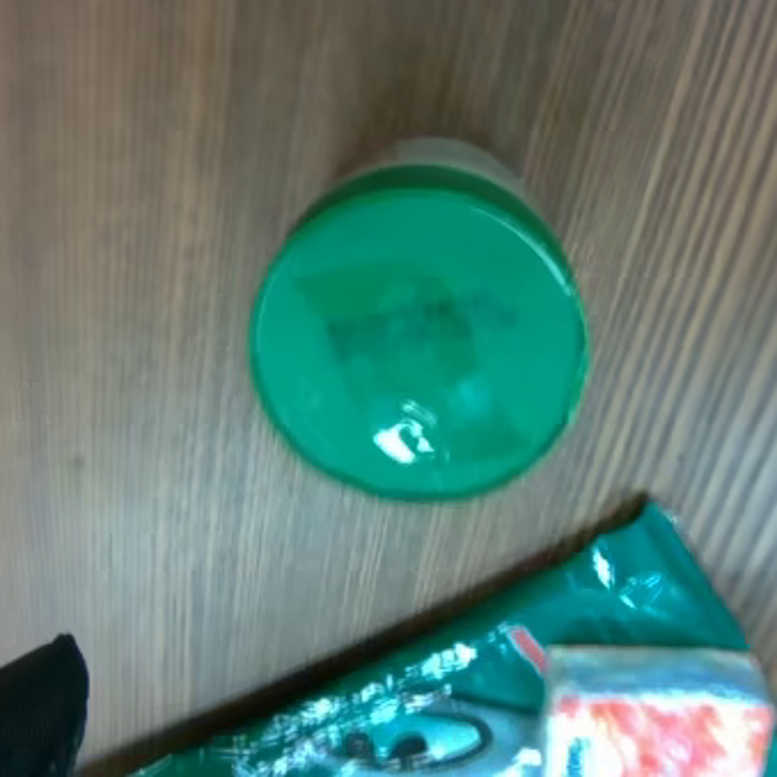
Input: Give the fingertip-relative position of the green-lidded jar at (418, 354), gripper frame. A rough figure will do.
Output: left by 1 cm, up by 2 cm, forward by 6 cm
